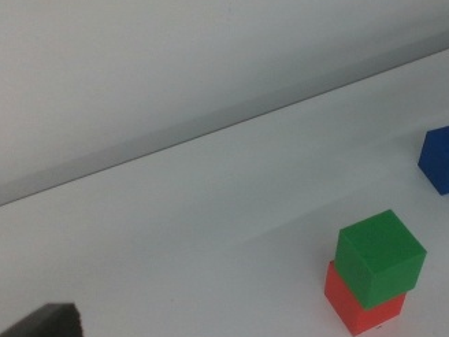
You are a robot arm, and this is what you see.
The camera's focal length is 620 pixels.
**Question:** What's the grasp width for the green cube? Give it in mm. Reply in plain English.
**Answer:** I'd estimate 67mm.

